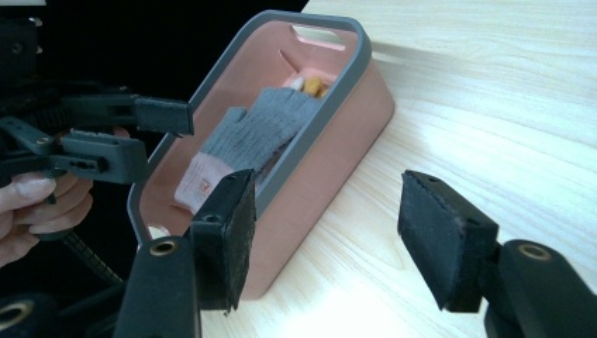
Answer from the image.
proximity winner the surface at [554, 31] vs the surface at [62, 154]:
The surface at [62, 154]
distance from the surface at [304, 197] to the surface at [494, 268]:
0.19 m
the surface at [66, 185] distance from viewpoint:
0.21 m
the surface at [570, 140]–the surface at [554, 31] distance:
0.10 m
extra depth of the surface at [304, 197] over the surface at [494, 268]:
0.19 m
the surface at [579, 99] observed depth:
0.21 m
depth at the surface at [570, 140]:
0.20 m
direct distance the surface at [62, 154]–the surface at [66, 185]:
0.06 m
